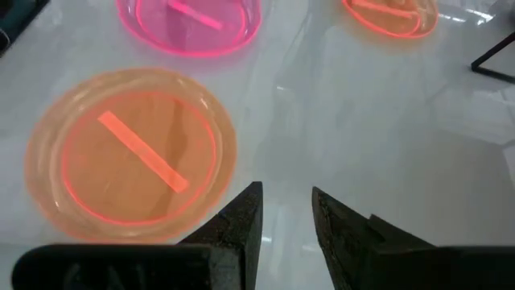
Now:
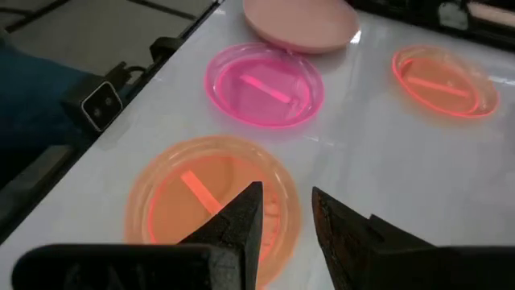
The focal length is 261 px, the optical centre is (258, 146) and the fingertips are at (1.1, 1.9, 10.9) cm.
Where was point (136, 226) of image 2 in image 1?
[44, 177]
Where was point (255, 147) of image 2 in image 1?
[183, 78]
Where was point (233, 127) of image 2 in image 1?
[156, 57]
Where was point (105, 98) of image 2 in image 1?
out of view
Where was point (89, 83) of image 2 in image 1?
out of view
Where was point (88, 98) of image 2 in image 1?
out of view
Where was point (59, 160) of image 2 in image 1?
out of view
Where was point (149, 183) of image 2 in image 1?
[54, 126]
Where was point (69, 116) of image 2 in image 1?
out of view
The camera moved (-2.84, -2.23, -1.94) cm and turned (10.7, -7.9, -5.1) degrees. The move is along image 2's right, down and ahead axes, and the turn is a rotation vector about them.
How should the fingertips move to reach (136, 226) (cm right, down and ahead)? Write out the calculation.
In image 1: (44, 177)
Lens distortion: small
Corrected for the turn = (44, 177) rotated by (-10.7, 7.9, 5.1) degrees = (89, 206)
Parallax in x = 89 − 136 = -47 px
Pixels from centre = 89 − 258 = -169 px
Depth = (focal length × move right − pixels from centre × move ahead) ÷ parallax = (261 × (-2.84) − (-169) × (-1.94)) ÷ (-47) = (-741.24 − 327.86) ÷ (-47) = -1069.1 ÷ (-47) = 22.7 cm
Right of the camera = (x − centre x) × depth ÷ focal length = (136 − 258) × 22.7 ÷ 261 = -10.6 cm
Down from the camera = (y − centre y) × depth ÷ focal length = (226 − 146) × 22.7 ÷ 261 = 7.0 cm
From the fingertips = (right, down, depth) − fingertips = (-10.6, 7.0, 22.7) − (1.1, 1.9, 10.9) = (-11.7, 5.1, 11.8) cm
If I closed now, would that point be between the fingertips? no
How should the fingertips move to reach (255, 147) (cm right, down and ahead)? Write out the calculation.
In image 1: (183, 78)
Lens distortion: small
Corrected for the turn = (183, 78) rotated by (-10.7, 7.9, 5.1) degrees = (226, 125)
Parallax in x = 226 − 255 = -29 px
Pixels from centre = 226 − 258 = -32 px
Depth = (focal length × move right − pixels from centre × move ahead) ÷ parallax = (261 × (-2.84) − (-32) × (-1.94)) ÷ (-29) = (-741.24 − 62.08) ÷ (-29) = -803.32 ÷ (-29) = 27.7 cm
Right of the camera = (x − centre x) × depth ÷ focal length = (255 − 258) × 27.7 ÷ 261 = -0.3 cm
Down from the camera = (y − centre y) × depth ÷ focal length = (147 − 146) × 27.7 ÷ 261 = 0.1 cm
From the fingertips = (right, down, depth) − fingertips = (-0.3, 0.1, 27.7) − (1.1, 1.9, 10.9) = (-1.4, -1.8, 16.8) cm
If I closed now, would that point be between the fingertips? no
